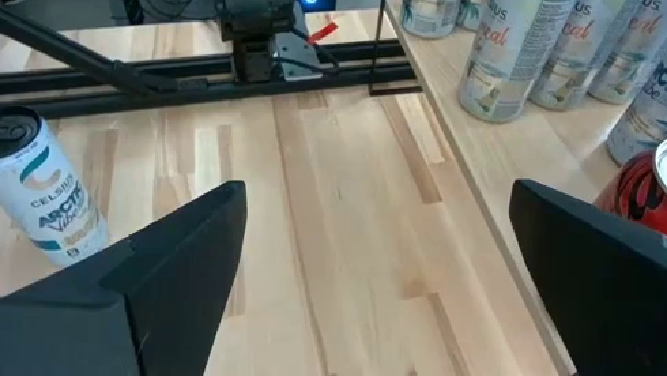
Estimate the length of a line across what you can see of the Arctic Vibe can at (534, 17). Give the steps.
Physical size: about 5.1 cm
Edge pixels: (488, 1), (560, 27)
Apparent size = sqrt((560 - 488)^2 + (27 - 1)^2) = 77 px
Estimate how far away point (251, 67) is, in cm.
56.4
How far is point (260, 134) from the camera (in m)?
0.54
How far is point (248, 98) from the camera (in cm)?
58.5
